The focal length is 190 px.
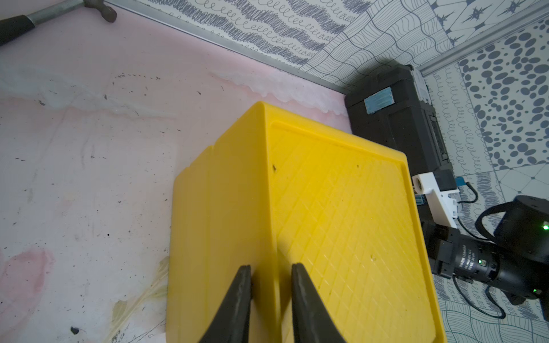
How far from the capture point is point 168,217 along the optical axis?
0.256 metres

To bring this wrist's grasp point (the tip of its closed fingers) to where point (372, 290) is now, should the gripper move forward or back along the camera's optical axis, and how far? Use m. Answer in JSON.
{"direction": "forward", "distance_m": 0.022}

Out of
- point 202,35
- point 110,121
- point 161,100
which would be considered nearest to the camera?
point 110,121

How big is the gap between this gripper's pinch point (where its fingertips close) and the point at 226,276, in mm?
26

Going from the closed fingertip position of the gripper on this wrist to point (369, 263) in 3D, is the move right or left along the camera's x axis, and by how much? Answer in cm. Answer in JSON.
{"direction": "right", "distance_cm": 6.2}

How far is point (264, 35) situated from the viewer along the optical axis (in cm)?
40.4

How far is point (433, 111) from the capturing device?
21.58 inches

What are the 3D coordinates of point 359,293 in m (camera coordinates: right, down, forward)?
(0.050, 0.067, 0.110)

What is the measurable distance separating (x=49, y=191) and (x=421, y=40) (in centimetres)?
76.3

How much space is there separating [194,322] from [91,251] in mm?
154

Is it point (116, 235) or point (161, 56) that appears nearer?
point (116, 235)

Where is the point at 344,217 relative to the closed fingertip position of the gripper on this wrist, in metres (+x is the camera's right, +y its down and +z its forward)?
(0.045, -0.022, 0.023)

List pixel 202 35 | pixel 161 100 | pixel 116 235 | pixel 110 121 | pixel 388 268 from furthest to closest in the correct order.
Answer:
pixel 202 35, pixel 161 100, pixel 110 121, pixel 116 235, pixel 388 268

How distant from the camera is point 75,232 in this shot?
20.5cm

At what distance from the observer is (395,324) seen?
0.122 meters

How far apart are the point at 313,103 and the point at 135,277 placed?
473mm

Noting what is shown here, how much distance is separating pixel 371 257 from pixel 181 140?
0.274 metres

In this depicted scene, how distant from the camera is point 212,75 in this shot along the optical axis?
13.55 inches

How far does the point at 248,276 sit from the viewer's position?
3.48 inches

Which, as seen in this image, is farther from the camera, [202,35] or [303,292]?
[202,35]

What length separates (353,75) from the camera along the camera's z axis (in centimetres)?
58.6

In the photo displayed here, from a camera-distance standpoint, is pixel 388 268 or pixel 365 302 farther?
pixel 388 268

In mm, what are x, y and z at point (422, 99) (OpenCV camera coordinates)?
(389, -166, 497)

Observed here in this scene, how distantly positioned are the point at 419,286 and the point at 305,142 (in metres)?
0.145

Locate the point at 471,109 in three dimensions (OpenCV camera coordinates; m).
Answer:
(0.573, -0.158, 0.552)

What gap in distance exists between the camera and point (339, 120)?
1.834 ft

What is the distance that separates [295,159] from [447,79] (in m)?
0.750
